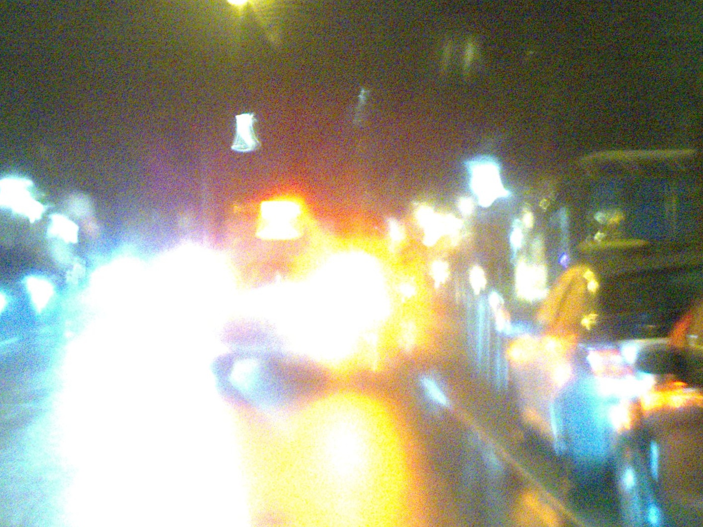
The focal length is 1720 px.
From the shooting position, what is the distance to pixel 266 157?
6122cm

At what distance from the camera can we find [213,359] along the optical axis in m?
18.4

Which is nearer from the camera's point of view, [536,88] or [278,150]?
[536,88]

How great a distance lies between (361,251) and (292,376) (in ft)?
4.94

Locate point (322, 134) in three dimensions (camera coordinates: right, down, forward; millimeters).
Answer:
(-1059, -4707, 63453)

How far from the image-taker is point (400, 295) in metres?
18.2

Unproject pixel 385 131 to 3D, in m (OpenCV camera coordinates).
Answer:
(1.26, -4.85, 63.78)

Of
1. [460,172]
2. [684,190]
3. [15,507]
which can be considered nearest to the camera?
[15,507]

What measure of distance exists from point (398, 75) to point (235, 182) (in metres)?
6.86

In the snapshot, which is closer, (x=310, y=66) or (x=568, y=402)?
(x=568, y=402)

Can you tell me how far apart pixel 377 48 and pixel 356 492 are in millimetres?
52820

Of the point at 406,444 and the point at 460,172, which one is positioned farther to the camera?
the point at 460,172

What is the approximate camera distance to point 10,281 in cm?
3372

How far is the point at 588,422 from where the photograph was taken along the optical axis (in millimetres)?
9765

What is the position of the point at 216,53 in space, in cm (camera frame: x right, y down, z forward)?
(-508, -783, 6452)

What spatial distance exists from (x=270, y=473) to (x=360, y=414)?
4.50 m

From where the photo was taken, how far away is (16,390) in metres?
18.1

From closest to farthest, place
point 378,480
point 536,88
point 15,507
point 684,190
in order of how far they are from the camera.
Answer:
1. point 15,507
2. point 378,480
3. point 684,190
4. point 536,88

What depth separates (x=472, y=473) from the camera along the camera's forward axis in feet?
38.3

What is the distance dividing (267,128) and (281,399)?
43266 millimetres

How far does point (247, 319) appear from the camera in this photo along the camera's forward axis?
60.1ft

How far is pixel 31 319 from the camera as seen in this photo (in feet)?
111

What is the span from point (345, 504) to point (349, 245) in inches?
322
